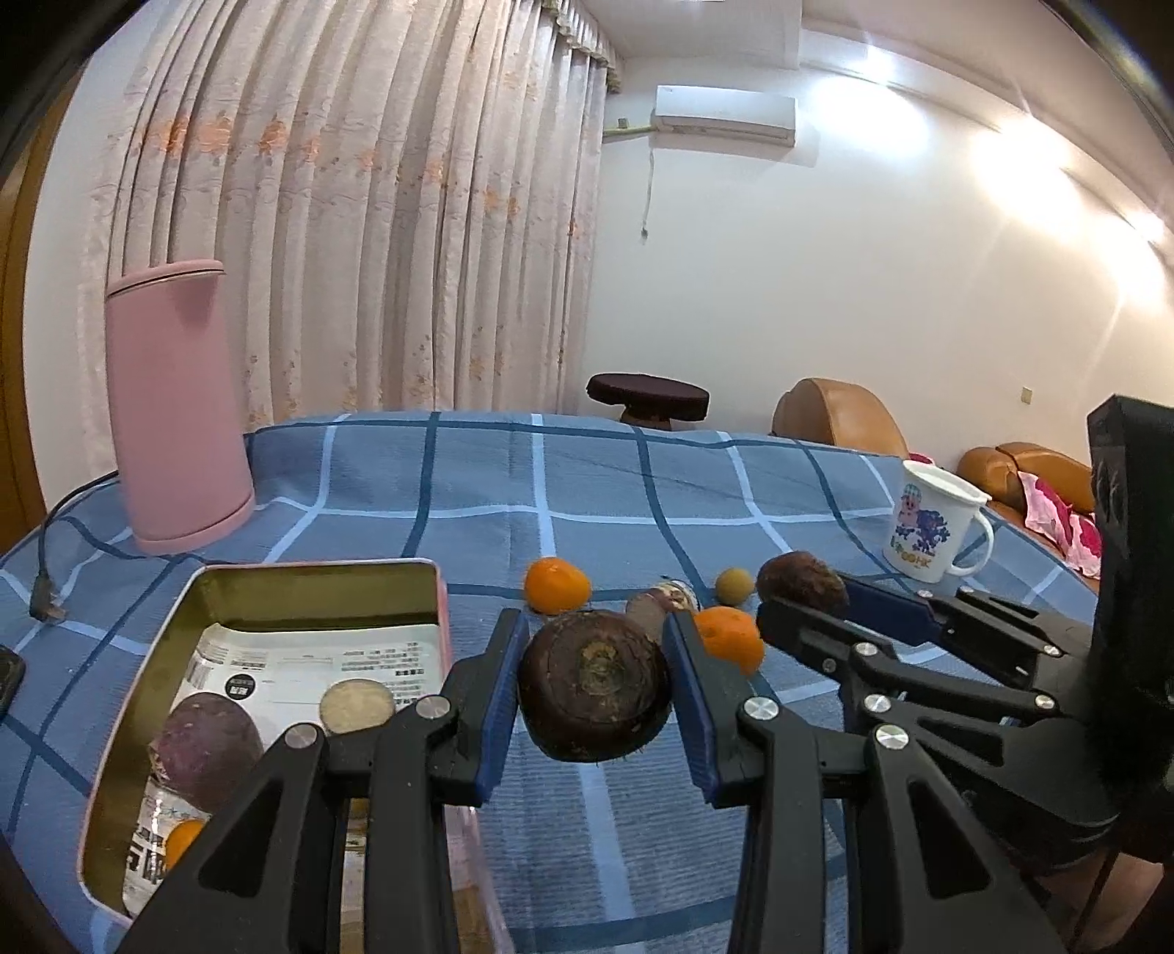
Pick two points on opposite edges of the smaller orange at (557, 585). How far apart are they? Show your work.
True size ~ 4.0 cm
Opposite edges: (524, 585), (591, 585)
Apparent size = 591 - 524 = 67 px
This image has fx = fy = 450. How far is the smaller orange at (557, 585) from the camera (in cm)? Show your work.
Distance from the camera = focal length * true size / apparent size = 450 * 4.0 / 67 = 26.9 cm
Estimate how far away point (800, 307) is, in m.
2.159
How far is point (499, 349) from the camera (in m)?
1.868
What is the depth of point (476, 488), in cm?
39.2
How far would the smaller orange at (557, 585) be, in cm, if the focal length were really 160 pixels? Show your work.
Distance from the camera = focal length * true size / apparent size = 160 * 4.0 / 67 = 9.6 cm
